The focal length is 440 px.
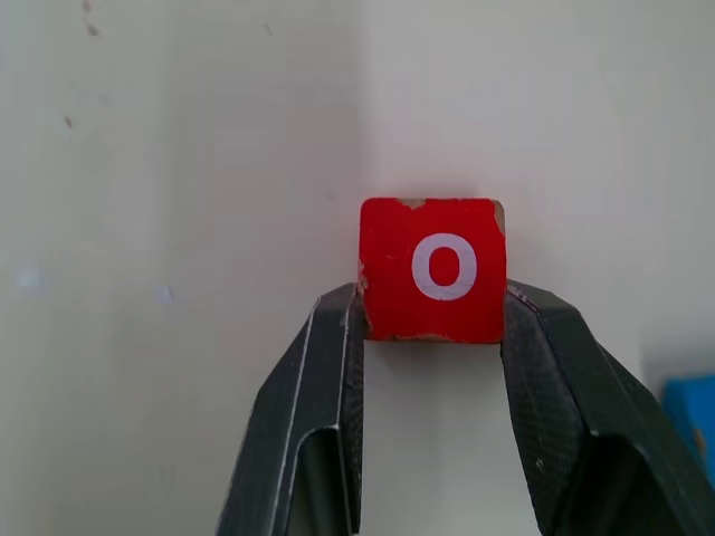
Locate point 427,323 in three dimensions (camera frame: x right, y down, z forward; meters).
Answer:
(0.016, 0.012, 0.096)

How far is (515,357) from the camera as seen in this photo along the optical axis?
8.7cm

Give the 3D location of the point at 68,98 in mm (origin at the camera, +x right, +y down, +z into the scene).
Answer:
(-71, -42, 109)

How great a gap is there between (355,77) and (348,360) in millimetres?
73

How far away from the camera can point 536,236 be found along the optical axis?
10.1 centimetres

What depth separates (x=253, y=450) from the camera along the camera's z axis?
0.060m

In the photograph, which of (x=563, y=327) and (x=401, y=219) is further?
(x=401, y=219)

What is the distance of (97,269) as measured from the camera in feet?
0.343

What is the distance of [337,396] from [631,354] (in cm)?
7.4

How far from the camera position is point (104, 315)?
0.103 metres

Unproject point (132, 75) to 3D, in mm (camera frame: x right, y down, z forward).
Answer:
(-56, -48, 110)

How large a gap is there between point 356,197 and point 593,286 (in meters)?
0.058

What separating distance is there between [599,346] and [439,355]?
1.36 inches

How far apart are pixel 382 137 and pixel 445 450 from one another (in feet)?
0.237

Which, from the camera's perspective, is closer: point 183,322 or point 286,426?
point 286,426

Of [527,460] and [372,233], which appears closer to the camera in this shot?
[527,460]

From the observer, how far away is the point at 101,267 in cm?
10.5

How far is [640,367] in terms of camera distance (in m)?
0.099

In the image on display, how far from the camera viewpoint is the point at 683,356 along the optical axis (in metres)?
0.100

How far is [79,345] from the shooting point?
0.336 feet
